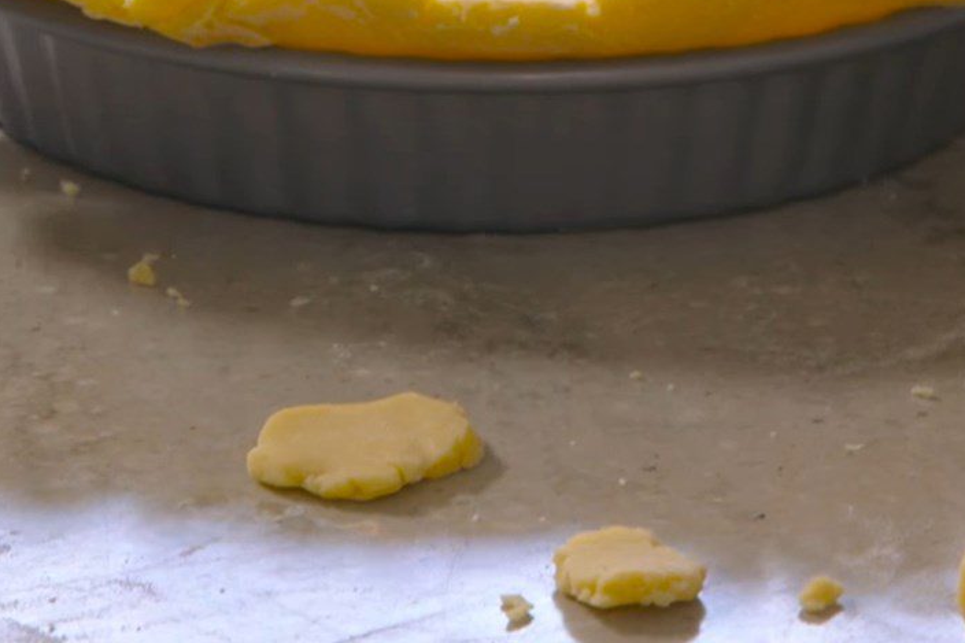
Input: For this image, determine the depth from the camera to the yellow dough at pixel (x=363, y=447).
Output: 0.686 metres.
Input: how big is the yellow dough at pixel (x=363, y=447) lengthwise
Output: 0.050 metres.
